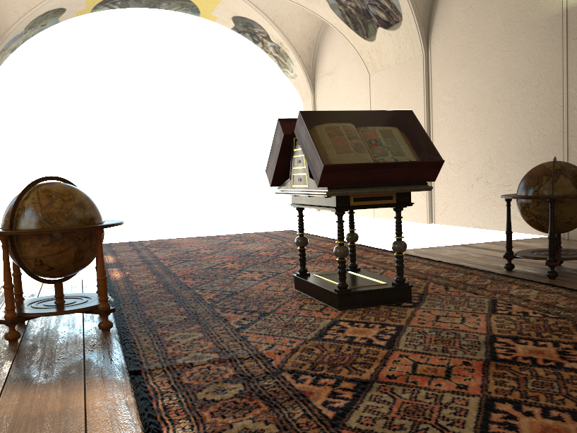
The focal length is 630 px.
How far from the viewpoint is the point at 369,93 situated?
18407mm

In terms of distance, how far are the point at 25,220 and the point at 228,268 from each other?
4039mm

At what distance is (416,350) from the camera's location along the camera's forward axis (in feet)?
15.1

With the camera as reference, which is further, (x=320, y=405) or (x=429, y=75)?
(x=429, y=75)

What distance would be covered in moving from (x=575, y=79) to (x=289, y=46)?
497 inches

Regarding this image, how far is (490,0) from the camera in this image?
513 inches

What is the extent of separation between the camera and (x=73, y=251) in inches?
223

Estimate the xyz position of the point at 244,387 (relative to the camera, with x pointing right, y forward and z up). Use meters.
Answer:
(-0.28, 3.95, -1.08)

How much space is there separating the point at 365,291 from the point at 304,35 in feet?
56.2

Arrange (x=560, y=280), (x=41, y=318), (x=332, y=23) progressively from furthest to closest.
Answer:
(x=332, y=23) → (x=560, y=280) → (x=41, y=318)

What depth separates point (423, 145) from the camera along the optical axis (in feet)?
20.1

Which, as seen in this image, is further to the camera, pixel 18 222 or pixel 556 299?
pixel 556 299

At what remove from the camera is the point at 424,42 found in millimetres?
15359

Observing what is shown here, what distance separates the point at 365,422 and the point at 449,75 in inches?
496

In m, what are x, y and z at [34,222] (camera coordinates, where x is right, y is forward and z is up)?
(-2.22, 5.51, -0.05)

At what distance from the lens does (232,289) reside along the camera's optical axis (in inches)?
293

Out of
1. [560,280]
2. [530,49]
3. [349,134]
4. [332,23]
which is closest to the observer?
[349,134]

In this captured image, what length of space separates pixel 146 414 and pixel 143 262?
7.04 meters

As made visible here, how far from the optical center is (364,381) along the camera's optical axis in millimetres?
3938

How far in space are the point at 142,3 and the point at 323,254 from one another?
49.3 feet

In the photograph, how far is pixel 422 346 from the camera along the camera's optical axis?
467 cm

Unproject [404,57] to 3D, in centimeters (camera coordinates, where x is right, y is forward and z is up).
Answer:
(301, 1633, 413)

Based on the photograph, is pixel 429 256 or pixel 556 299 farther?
pixel 429 256
